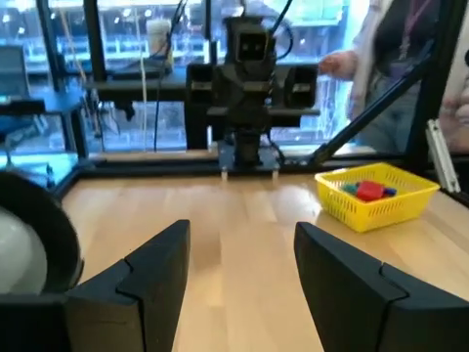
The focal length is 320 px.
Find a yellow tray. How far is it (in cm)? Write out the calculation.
Pixel: (366, 215)
Edges: (322, 205), (437, 185)
Span in the image = sqrt((437 - 322)^2 + (205 - 185)^2) = 117 px
Actual span: about 17.2 cm
Depth = focal length * actual span / span in the image = 320 * 17.2 / 117 = 47.0 cm
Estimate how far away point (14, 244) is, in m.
0.229
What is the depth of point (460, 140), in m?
0.725
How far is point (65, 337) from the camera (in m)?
0.036
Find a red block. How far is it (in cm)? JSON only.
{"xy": [370, 191], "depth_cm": 48.7}
